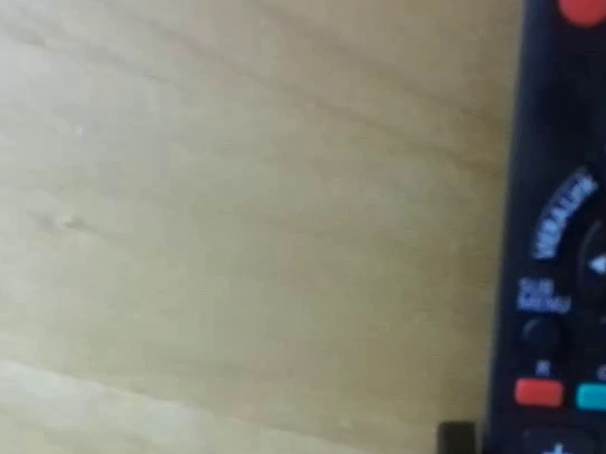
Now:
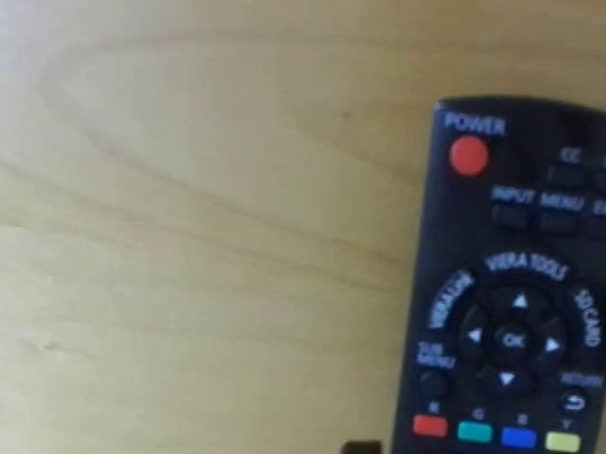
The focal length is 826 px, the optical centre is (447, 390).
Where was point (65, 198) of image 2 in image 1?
[107, 14]
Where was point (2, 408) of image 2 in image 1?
[6, 301]
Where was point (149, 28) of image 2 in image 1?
out of view
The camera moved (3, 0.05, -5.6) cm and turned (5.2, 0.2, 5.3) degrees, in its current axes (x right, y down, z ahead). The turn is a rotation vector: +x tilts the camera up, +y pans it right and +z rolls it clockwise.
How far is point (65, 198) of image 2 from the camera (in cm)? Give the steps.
In image 1: (107, 14)
Lens distortion: small
With the camera's turn undone = (107, 14) rotated by (-5.2, -0.2, -5.3) degrees = (87, 132)
Parallax in y = 132 - 198 = -66 px
Pixels from centre = 132 - 390 = -258 px
Depth = (focal length * move down - pixels from centre * move ahead) / parallax = (826 * 0.05 - (-258) * (-5.6)) / (-66) = (41.3 - 1444.8) / (-66) = -1403.5 / (-66) = 21.3 cm
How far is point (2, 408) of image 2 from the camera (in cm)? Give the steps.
In image 1: (6, 301)
Lens distortion: small
With the camera's turn undone = (6, 301) rotated by (-5.2, -0.2, -5.3) degrees = (1, 417)
Parallax in y = 417 - 408 = 9 px, too small to triangulate
Estimated depth ≈ 22.4 cm
